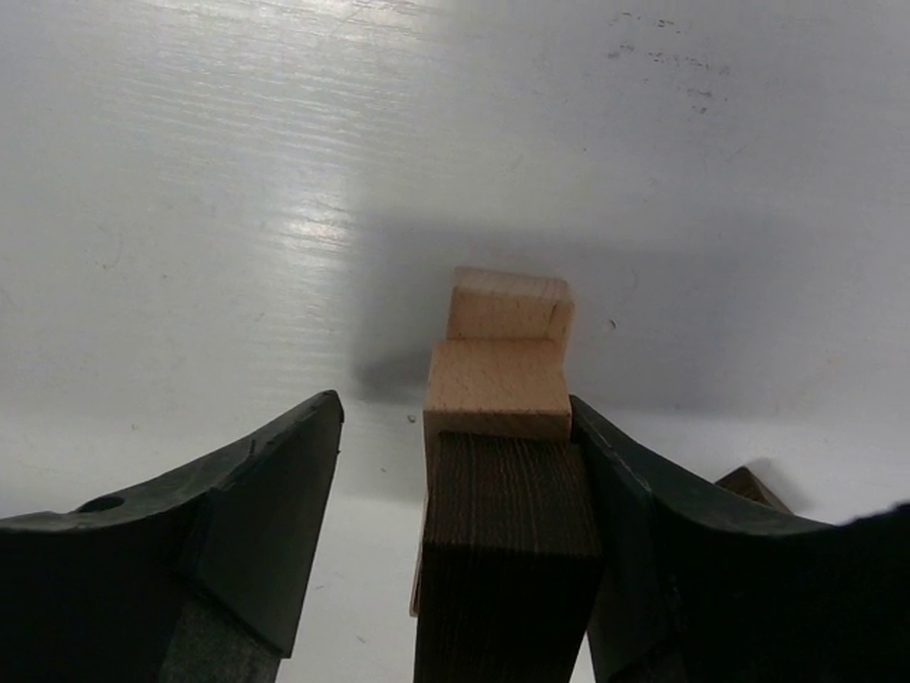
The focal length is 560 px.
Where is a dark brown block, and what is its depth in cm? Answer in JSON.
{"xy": [514, 555], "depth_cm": 9.2}
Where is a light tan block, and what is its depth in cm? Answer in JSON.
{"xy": [494, 305], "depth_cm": 14.2}
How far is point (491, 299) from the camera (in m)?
0.141
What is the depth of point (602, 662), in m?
0.103
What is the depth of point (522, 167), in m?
0.132
